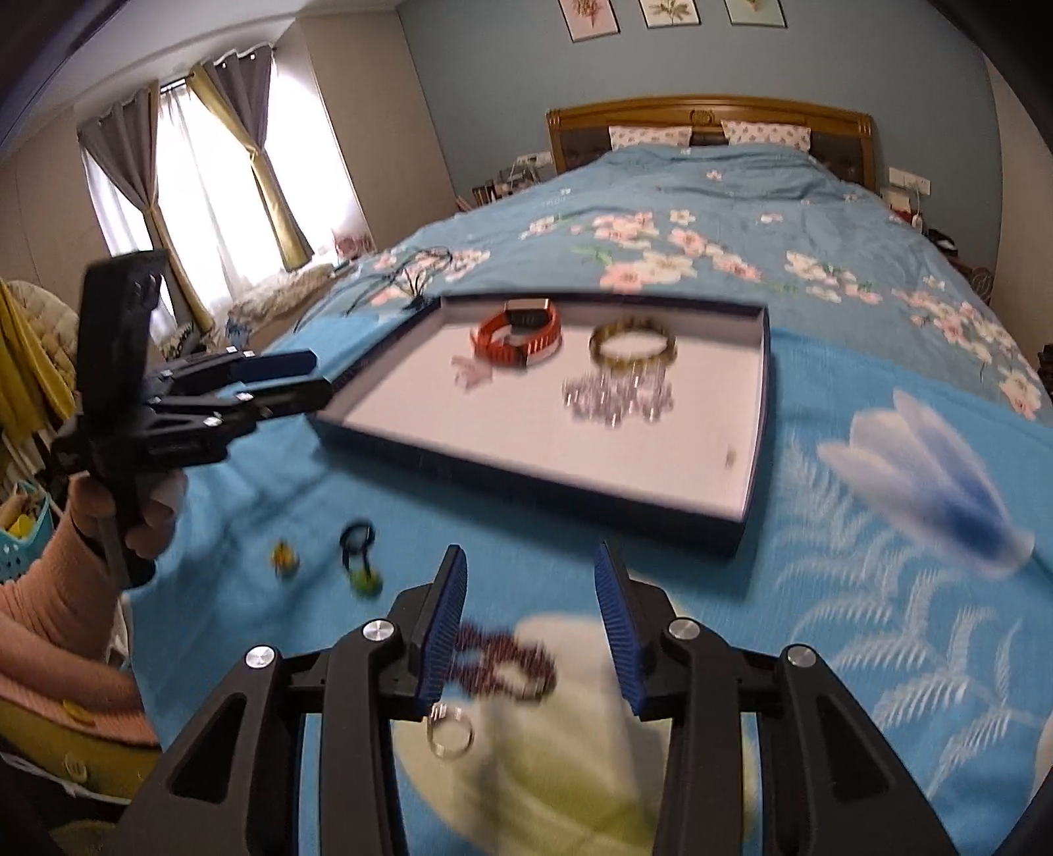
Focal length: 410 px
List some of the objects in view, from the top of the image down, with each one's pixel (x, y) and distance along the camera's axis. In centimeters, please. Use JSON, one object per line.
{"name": "white patterned pillow", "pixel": [620, 136], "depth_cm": 154.8}
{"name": "red smart watch", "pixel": [526, 332], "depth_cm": 32.7}
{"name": "white shallow box", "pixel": [687, 477], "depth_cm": 18.7}
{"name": "black hair tie", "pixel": [357, 540], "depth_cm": 20.9}
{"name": "yellow hair clip", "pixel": [285, 561], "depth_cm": 19.9}
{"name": "brown bead bracelet", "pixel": [480, 678], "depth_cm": 14.1}
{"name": "silver ring", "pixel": [440, 712], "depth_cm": 13.3}

